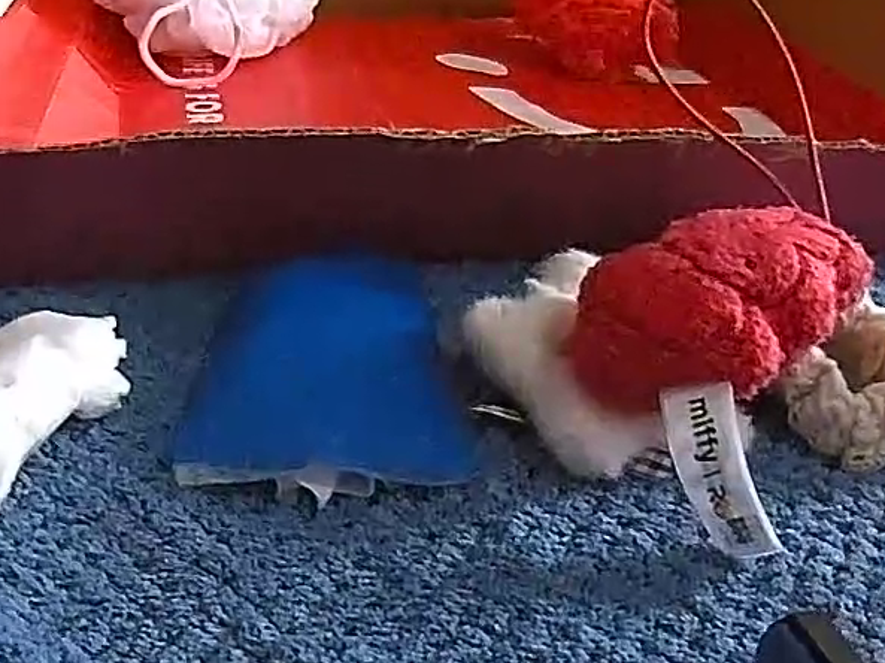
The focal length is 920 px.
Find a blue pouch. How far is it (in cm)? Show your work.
Location: (326, 374)
Opposite edges: (186, 401), (455, 360)
Span in pixels = √((455 − 186)² + (401 − 360)²) = 272 px
Actual span ≈ 5.6 cm
Distance = focal length × actual span ÷ span in pixels = 920 × 5.6 ÷ 272 = 18.9 cm
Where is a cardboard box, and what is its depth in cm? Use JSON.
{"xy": [467, 179], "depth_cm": 21.1}
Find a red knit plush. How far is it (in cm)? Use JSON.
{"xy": [721, 299], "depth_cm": 16.1}
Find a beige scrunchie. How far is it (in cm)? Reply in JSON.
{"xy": [863, 388], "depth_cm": 18.4}
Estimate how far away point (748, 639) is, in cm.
13.8
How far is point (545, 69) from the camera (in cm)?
39.4
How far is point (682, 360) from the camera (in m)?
0.160
